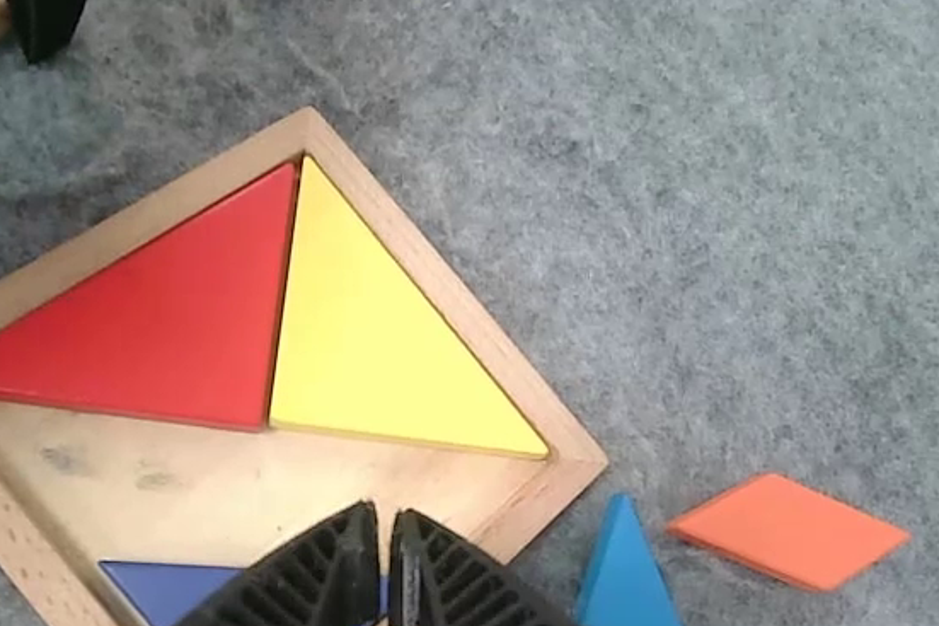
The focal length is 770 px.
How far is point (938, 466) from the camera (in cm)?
23.6
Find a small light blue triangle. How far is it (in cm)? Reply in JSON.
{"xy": [622, 602], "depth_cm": 18.7}
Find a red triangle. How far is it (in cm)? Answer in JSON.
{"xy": [166, 336], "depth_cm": 17.2}
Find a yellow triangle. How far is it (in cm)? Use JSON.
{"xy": [374, 364], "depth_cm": 18.4}
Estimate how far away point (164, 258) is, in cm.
17.6
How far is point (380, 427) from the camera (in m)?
0.181
